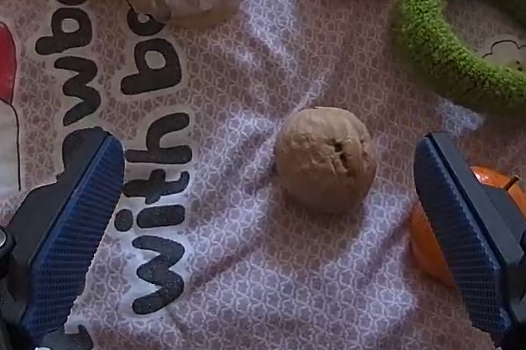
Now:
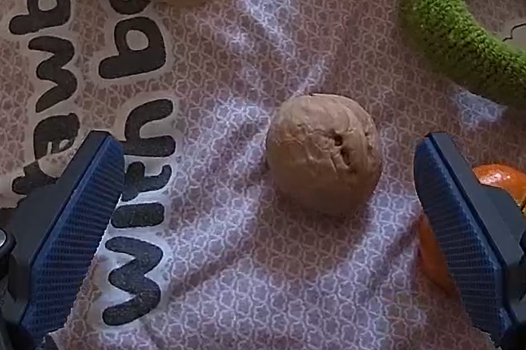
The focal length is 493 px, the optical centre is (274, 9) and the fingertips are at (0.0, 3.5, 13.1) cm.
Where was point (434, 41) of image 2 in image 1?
[421, 59]
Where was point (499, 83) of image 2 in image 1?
[478, 96]
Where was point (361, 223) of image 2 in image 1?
[357, 219]
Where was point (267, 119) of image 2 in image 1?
[274, 129]
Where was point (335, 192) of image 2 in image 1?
[335, 192]
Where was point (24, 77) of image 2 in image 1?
[51, 94]
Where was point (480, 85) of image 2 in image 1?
[461, 97]
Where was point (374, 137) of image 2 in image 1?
[369, 144]
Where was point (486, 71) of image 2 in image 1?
[467, 85]
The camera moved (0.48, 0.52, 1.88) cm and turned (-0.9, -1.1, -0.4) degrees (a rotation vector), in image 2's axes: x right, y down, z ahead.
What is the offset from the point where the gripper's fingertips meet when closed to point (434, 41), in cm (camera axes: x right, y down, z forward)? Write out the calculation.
Same point in image 1: (421, 59)
Lens distortion: small
Corrected for the turn = (421, 59) rotated by (0.9, 1.1, 0.4) degrees = (431, 53)
Parallax in y = 53 - 41 = 12 px
Pixels from centre = 53 - 9 = 44 px
Depth = (focal length × move down - pixels from centre × move ahead) / parallax = (493 × 0.52 - 44 × 1.88) / 12 = (256.36 - 82.72) / 12 = 173.64 / 12 = 14.5 cm
Right of the camera ≈ 4.9 cm
Down from the camera ≈ 1.0 cm
Offset = (right, down, depth) - fingertips = (4.9, 1.0, 14.5) - (0.0, 3.5, 13.1) = (4.9, -2.5, 1.4) cm
Between the fingers? no
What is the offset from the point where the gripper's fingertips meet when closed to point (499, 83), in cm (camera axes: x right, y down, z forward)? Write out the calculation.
Same point in image 1: (478, 96)
Lens distortion: too large to triangulate
Estimated depth ≈ 13.3 cm
Right of the camera ≈ 6.6 cm
Down from the camera ≈ 2.2 cm
Offset = (right, down, depth) - fingertips = (6.6, 2.2, 13.3) - (0.0, 3.5, 13.1) = (6.6, -1.3, 0.2) cm
Between the fingers? no
